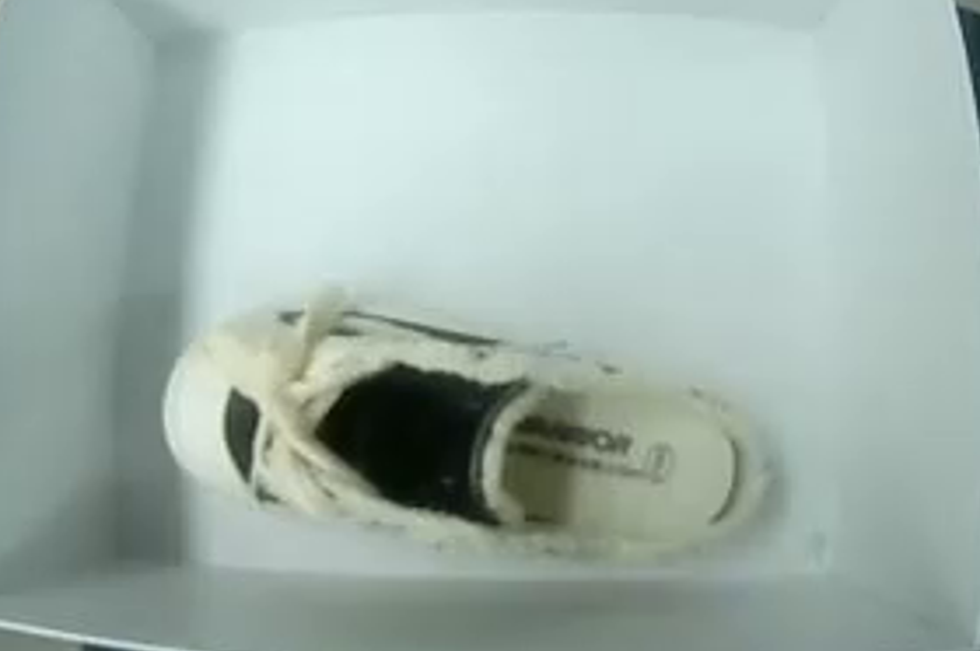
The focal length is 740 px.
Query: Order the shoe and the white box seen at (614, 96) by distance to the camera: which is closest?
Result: shoe
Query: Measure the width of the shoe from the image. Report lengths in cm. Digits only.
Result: 7.6
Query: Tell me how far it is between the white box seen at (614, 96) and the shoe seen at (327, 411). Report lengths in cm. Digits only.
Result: 21.0
